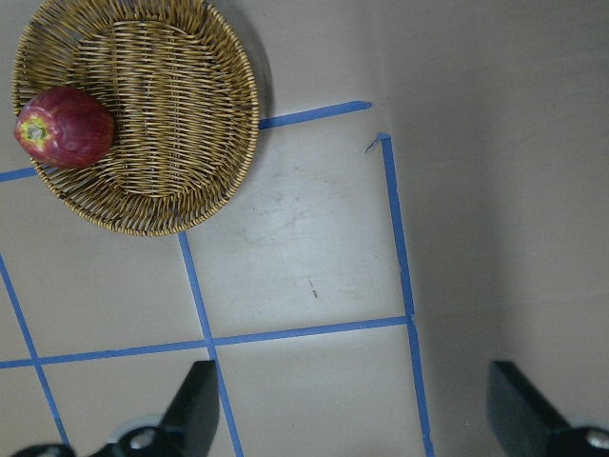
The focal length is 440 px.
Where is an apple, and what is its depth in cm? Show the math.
Position in the image: (64, 128)
Edges: (47, 164), (84, 92)
Span in the image = √((84 - 47)² + (164 - 92)²) = 81 px
True span ≈ 8.0 cm
Distance from the camera = focal length · true span / span in the image = 440 · 8.0 / 81 = 43.5 cm
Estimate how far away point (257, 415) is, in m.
0.556
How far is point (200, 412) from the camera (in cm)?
12.5
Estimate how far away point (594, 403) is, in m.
0.495
